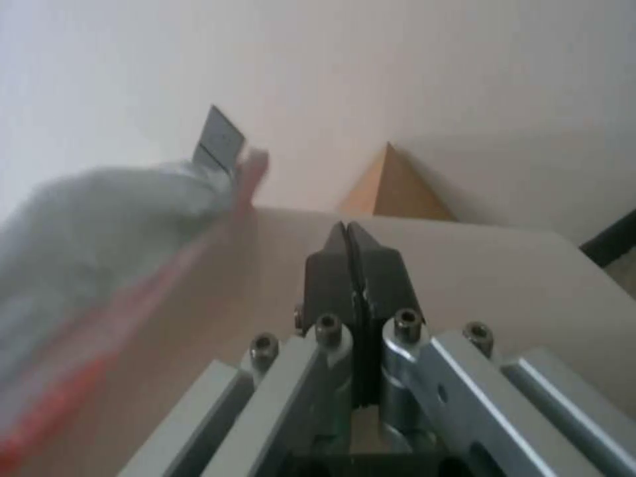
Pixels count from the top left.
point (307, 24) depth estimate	59 centimetres
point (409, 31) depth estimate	55 centimetres
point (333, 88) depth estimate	63 centimetres
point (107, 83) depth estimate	74 centimetres
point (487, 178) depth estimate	63 centimetres
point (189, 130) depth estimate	76 centimetres
